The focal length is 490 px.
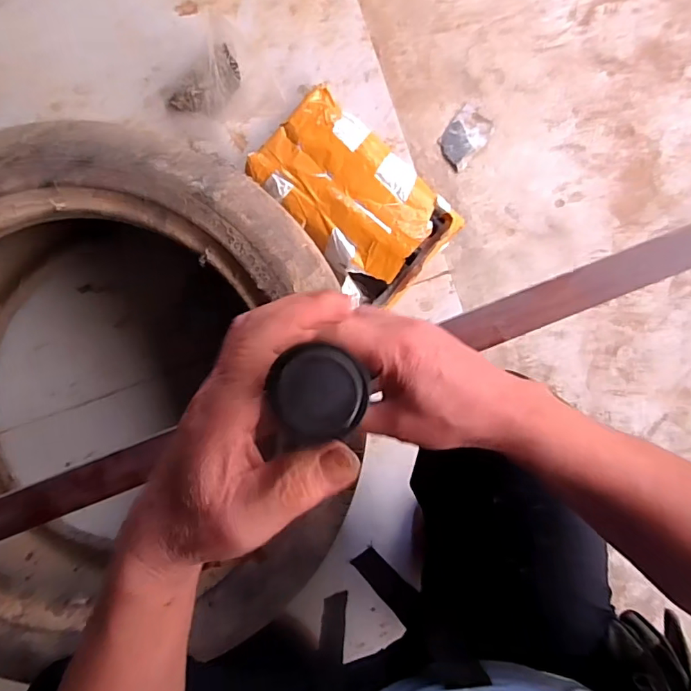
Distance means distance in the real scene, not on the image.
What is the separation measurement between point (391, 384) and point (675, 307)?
84.8 centimetres

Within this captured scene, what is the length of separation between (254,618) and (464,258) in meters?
0.639

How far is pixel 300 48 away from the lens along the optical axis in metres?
0.750

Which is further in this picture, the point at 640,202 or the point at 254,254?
the point at 640,202

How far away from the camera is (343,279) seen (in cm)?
70.9

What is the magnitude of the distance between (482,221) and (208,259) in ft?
1.733

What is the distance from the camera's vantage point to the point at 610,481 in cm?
29.9

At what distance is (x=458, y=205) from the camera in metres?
0.868

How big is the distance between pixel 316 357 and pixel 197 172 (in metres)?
0.409

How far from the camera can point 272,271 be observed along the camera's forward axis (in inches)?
20.06

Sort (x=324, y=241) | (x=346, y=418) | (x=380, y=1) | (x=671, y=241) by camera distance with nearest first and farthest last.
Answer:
(x=346, y=418) → (x=671, y=241) → (x=324, y=241) → (x=380, y=1)

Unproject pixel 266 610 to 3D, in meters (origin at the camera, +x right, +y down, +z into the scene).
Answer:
(-0.085, 0.285, 0.501)

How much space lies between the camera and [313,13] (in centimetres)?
75.5

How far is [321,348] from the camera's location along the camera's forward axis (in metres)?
0.172

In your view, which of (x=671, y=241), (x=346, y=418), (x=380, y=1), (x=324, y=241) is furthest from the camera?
(x=380, y=1)

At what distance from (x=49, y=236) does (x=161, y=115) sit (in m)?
0.245

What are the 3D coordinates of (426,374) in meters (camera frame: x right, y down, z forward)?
(0.047, 0.018, 0.295)

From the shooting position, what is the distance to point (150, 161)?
49.8 cm

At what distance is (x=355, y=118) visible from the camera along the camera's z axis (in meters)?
0.720

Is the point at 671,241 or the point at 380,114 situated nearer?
the point at 671,241

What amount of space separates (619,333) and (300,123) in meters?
0.648

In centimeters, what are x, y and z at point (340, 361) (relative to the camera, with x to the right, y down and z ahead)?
(-0.2, 0.6, 17.1)
